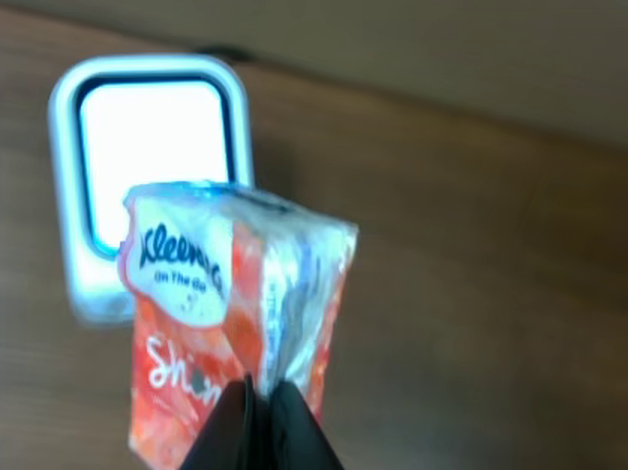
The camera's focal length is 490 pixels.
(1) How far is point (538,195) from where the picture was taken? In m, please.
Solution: 0.395 m.
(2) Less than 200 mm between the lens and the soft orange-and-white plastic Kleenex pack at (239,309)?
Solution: yes
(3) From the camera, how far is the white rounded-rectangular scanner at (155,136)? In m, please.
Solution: Somewhere near 0.223 m.
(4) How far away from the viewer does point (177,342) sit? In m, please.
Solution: It's 0.108 m away.
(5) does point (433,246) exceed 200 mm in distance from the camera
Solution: yes
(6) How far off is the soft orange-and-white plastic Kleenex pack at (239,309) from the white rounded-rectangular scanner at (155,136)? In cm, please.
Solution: roughly 15.4 cm
